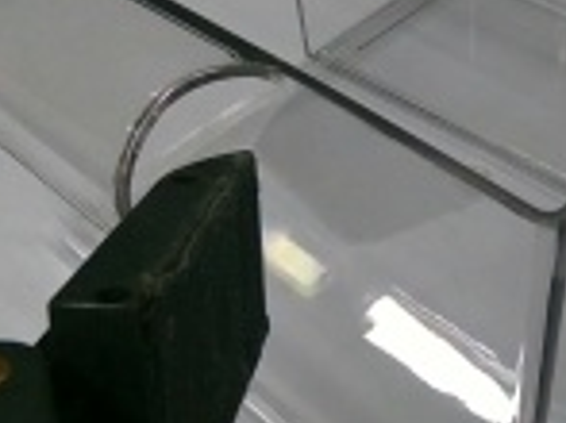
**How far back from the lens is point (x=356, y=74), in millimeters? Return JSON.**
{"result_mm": 249}

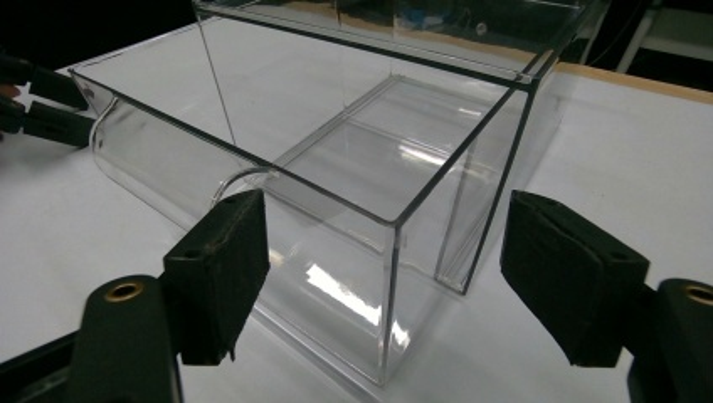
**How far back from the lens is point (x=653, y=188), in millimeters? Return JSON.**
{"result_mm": 233}

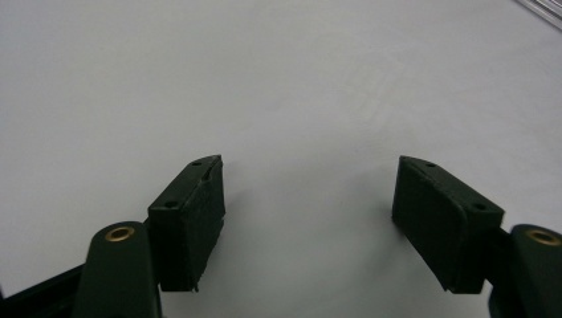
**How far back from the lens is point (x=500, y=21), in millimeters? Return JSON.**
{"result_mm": 168}

